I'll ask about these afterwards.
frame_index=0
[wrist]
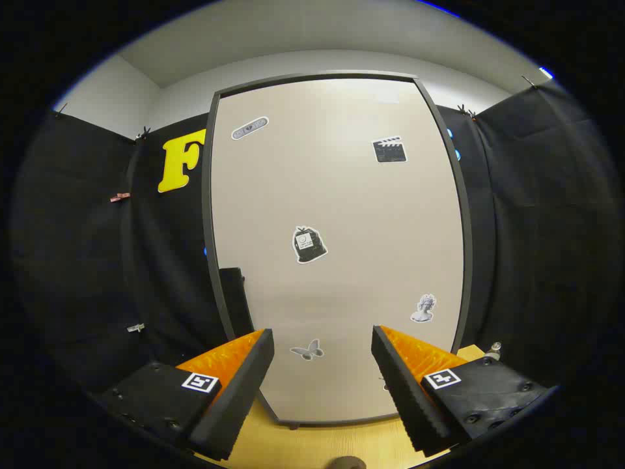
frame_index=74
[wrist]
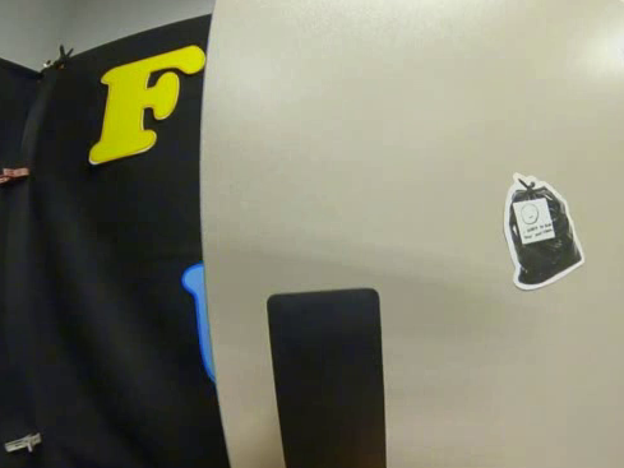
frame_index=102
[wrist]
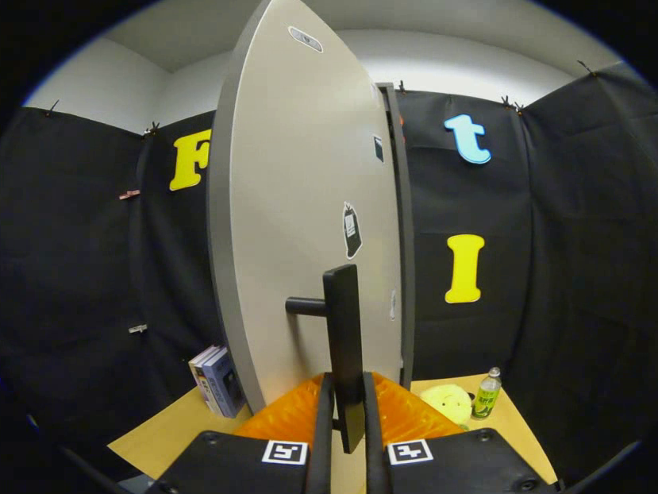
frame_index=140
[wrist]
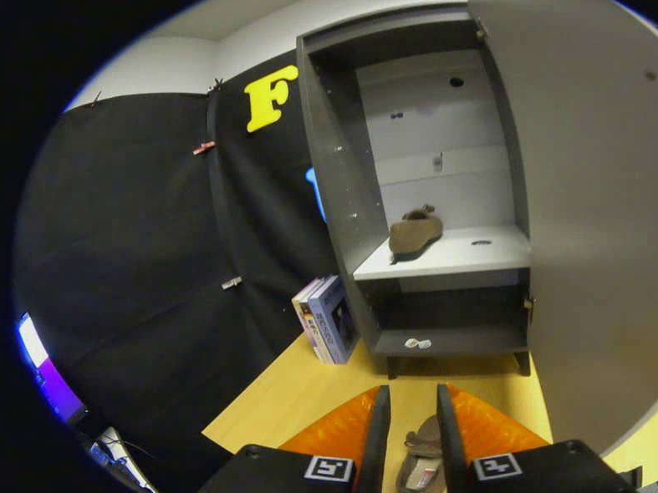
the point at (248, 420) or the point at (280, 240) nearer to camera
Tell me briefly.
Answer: The point at (248, 420) is closer to the camera.
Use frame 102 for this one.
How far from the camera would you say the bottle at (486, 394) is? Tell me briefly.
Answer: Approximately 17.4 inches.
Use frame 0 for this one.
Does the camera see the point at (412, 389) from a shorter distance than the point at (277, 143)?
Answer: Yes.
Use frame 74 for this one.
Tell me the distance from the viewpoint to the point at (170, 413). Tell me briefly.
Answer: 25.6 inches from the camera.
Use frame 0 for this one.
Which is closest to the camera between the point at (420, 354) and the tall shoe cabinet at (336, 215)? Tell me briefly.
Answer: The point at (420, 354), by the look of it.
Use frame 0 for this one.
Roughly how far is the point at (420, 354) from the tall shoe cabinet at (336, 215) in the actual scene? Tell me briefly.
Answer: Roughly 8.5 inches in a straight line.
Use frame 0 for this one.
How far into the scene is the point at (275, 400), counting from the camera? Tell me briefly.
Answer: The point at (275, 400) sits about 11.2 inches away.
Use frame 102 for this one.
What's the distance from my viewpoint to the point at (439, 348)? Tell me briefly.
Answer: The depth is 33.9 inches.
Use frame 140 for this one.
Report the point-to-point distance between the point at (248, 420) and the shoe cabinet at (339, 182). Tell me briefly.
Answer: I get 26.5 inches.
